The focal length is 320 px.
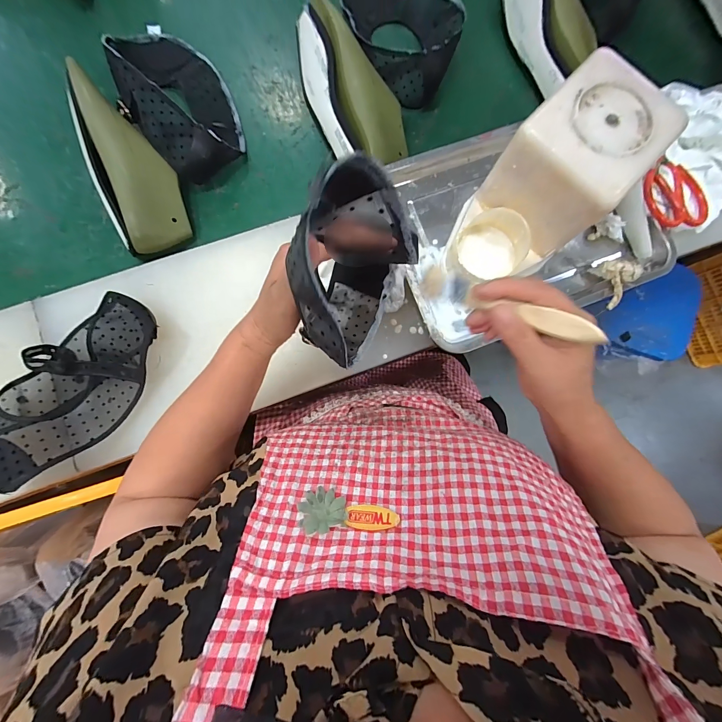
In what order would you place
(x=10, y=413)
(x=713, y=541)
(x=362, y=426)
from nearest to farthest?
(x=362, y=426)
(x=10, y=413)
(x=713, y=541)

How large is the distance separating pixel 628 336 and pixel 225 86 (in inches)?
41.41

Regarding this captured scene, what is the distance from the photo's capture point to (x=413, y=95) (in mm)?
540

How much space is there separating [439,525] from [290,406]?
37.0cm

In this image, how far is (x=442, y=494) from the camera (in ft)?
0.815

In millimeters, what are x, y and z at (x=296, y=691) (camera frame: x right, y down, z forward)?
(-32, 161, 158)

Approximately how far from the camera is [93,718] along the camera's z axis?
14.1cm

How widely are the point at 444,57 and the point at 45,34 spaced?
68.0 cm

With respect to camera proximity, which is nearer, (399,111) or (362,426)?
(362,426)

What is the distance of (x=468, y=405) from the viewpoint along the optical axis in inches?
24.04

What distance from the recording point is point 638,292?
84.9cm

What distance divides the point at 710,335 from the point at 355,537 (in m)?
1.764

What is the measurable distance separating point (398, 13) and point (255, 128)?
34.7cm

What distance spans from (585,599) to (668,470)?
1.688 metres

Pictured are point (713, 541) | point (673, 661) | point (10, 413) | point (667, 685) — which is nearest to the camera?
point (667, 685)

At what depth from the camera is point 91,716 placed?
142mm

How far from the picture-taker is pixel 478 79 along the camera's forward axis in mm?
601

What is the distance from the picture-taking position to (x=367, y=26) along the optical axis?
1.903ft

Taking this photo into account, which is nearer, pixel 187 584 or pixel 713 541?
pixel 187 584

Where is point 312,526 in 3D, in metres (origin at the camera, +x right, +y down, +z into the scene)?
(-0.033, 0.114, 0.224)

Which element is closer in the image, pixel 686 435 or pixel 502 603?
pixel 502 603

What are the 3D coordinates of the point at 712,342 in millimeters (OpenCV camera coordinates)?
(1395, -73, 1288)

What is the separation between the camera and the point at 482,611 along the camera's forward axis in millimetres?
186
